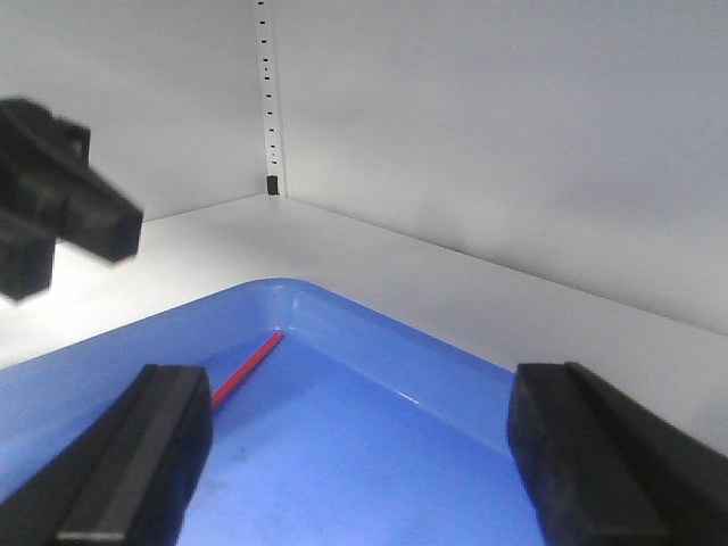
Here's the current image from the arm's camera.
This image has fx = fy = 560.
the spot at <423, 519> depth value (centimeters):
23.9
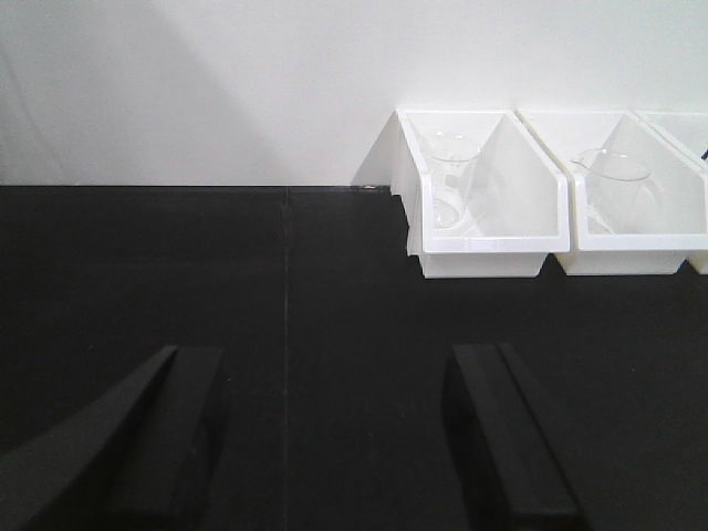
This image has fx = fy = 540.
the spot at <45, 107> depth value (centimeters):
65.5
